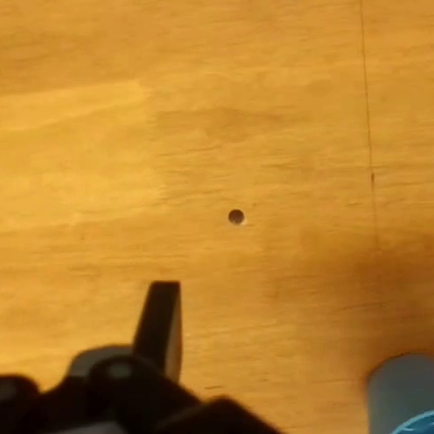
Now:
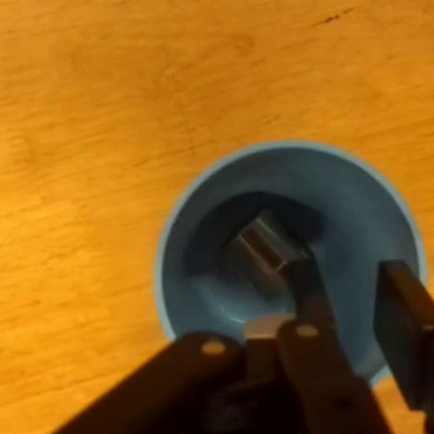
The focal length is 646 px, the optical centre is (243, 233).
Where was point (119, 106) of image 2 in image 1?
[337, 271]
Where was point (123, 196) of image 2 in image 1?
[329, 326]
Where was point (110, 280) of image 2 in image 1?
[312, 374]
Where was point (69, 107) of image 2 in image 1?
[305, 267]
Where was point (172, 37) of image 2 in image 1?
[382, 231]
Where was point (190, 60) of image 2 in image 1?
[391, 247]
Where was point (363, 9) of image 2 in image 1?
out of view
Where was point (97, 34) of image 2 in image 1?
[332, 223]
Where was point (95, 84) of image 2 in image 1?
[325, 255]
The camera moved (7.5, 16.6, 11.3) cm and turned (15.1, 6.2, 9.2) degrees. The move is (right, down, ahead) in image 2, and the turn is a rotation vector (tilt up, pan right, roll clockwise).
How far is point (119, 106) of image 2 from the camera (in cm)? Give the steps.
Match in image 1: (337, 271)
Lens distortion: small
Corrected for the turn = (337, 271) rotated by (-15.1, -6.2, -9.2) degrees = (288, 436)
Shift in y = 436 - 106 = 330 px
Pixels from centre = 436 - 233 = 203 px
Depth = (focal length * move down - pixels from centre * move ahead) / shift = (646 * 16.6 - 203 * 11.3) / 330 = (10723.6 - 2293.9) / 330 = 8429.7 / 330 = 25.5 cm
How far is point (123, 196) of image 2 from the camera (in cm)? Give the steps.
Match in image 1: (329, 326)
Lens distortion: small
Corrected for the turn = (329, 326) rotated by (-15.1, -6.2, -9.2) degrees = (291, 498)
Shift in y = 498 - 196 = 302 px
Pixels from centre = 498 - 233 = 265 px
Depth = (focal length * move down - pixels from centre * move ahead) / shift = (646 * 16.6 - 265 * 11.3) / 302 = (10723.6 - 2994.5) / 302 = 7729.1 / 302 = 25.6 cm
